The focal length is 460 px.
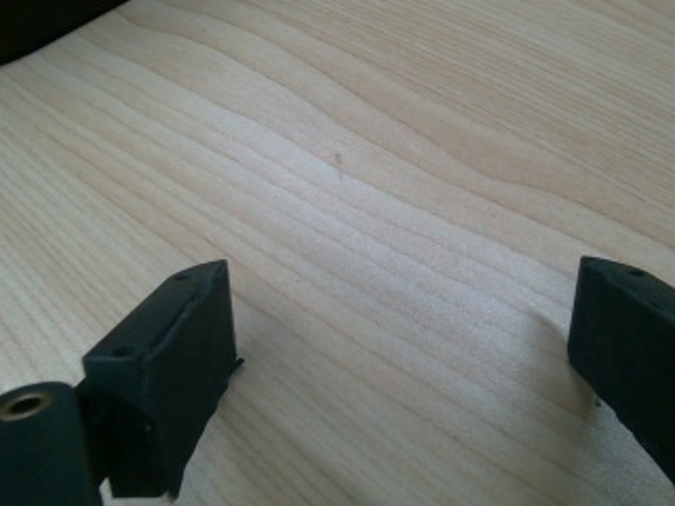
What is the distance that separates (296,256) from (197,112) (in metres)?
0.060

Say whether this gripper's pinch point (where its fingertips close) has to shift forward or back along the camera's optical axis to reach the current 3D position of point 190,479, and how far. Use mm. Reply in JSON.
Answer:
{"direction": "back", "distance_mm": 18}

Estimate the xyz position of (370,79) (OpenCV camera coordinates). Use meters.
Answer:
(0.011, -0.056, 0.147)

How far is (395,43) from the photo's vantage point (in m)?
0.155

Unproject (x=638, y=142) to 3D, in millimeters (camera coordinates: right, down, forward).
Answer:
(89, -33, 130)

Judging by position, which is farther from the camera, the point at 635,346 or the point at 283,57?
the point at 283,57

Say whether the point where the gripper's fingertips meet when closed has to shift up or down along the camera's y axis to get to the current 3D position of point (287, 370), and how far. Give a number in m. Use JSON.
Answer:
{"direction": "down", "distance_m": 0.020}

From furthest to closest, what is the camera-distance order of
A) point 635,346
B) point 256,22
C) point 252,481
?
point 256,22 > point 252,481 > point 635,346

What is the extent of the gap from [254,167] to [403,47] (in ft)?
0.225

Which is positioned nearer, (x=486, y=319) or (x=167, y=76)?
(x=486, y=319)

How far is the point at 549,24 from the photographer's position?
0.157m

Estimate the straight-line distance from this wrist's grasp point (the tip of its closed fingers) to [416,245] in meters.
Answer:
0.011

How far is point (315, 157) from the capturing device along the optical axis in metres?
0.132

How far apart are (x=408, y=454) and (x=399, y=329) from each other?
0.027 meters

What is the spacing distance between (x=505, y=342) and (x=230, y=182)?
8.3 centimetres

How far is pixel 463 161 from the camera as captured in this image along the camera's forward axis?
12.9cm

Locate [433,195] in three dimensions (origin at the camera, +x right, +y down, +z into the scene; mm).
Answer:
(26, -16, 124)

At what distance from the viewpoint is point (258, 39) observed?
0.520 feet

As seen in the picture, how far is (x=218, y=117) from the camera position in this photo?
0.463 feet

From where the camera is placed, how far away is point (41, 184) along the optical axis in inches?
5.19

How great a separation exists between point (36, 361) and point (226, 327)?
0.173 feet

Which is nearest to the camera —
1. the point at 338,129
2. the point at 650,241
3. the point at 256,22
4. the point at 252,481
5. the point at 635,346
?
the point at 635,346

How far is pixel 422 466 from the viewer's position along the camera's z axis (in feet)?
0.303

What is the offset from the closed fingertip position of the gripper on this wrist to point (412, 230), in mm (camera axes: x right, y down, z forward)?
(4, -12, 7)

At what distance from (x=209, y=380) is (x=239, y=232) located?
0.050m

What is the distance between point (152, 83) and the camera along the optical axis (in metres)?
0.150

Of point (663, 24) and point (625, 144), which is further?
point (663, 24)
